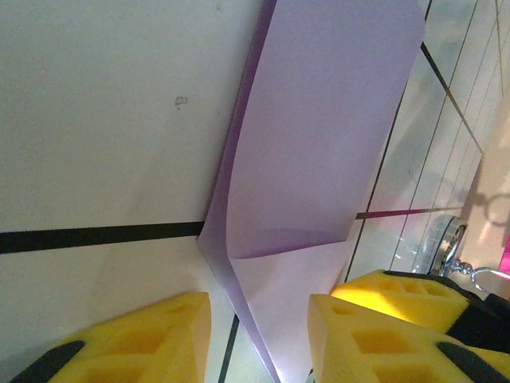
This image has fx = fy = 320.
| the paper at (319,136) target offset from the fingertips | right 23 mm, then up 39 mm, then forward 46 mm |
